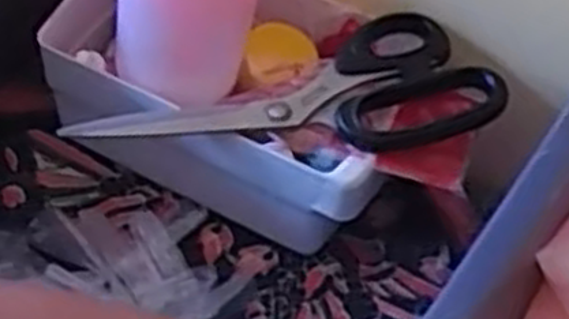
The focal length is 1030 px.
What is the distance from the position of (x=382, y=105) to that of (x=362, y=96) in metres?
0.013

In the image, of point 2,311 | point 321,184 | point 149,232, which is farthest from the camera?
point 149,232

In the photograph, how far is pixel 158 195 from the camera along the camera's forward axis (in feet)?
1.970

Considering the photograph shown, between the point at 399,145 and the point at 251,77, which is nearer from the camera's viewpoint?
the point at 399,145

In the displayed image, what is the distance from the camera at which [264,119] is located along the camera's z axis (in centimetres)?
52.2

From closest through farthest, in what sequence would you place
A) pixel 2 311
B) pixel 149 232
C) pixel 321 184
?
pixel 2 311 < pixel 321 184 < pixel 149 232

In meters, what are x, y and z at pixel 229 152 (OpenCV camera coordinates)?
(-0.028, -0.004, 0.527)

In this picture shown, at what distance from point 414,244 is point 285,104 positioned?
4.91 inches

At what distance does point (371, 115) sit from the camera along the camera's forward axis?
0.539 metres

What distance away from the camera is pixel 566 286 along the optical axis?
0.449 metres

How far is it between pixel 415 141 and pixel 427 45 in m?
0.061

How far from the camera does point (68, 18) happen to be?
0.577 metres

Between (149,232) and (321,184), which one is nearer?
(321,184)

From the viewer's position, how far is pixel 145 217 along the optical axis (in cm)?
58.2

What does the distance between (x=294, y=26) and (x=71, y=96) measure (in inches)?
5.25

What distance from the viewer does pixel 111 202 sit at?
59.3cm

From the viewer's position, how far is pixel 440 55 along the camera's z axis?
0.551m

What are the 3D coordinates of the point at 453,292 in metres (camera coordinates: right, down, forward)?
(0.064, 0.051, 0.407)

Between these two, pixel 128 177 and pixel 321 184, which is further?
pixel 128 177

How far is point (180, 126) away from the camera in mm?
518

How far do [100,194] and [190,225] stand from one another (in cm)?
6.3

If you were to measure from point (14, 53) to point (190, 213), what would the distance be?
14.0 centimetres

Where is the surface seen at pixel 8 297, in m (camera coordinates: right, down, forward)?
(-0.085, 0.043, 0.314)
